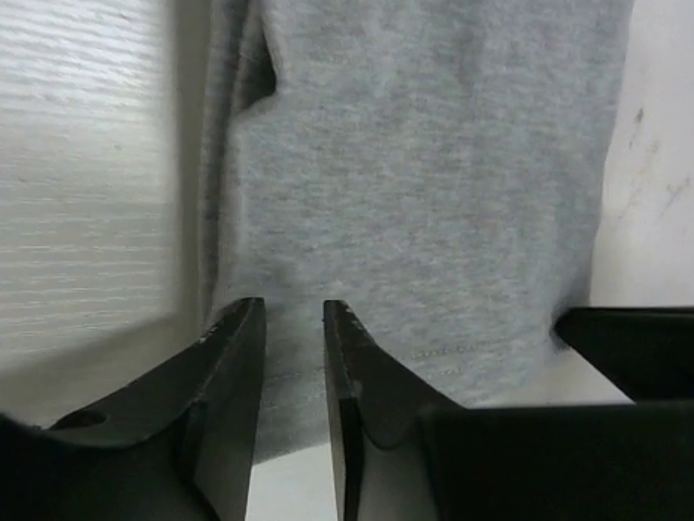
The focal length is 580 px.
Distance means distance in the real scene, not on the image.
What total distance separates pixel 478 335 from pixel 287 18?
13.1 cm

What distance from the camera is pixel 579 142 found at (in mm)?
231

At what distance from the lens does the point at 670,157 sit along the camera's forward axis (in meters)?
0.37

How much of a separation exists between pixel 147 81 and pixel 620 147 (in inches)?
10.62

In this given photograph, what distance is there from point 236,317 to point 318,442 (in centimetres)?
6.4

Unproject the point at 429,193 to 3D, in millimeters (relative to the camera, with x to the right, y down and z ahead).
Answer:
(26, -21, 187)

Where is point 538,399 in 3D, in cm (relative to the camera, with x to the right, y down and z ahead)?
(9.3, 6.8, 29.1)

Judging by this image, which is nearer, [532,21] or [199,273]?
[199,273]

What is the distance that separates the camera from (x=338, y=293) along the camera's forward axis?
17.1cm

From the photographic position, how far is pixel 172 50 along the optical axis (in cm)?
13.5

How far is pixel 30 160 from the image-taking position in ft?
0.38

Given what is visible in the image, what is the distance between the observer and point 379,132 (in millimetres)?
170

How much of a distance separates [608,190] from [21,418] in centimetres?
29.4

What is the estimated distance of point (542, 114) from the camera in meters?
0.21

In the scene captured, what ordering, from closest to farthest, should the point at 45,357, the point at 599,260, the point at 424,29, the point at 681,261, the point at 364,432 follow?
the point at 364,432, the point at 45,357, the point at 424,29, the point at 599,260, the point at 681,261

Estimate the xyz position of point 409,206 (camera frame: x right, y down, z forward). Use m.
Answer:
(0.019, -0.017, 0.183)

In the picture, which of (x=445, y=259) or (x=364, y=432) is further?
(x=445, y=259)

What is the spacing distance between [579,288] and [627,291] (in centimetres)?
11.1

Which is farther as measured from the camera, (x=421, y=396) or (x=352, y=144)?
(x=352, y=144)

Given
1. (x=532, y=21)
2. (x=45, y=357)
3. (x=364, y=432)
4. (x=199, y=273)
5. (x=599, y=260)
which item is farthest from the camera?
(x=599, y=260)

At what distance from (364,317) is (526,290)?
0.261 ft

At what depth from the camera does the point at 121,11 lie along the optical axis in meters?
0.12

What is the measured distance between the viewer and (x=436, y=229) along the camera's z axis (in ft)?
0.63
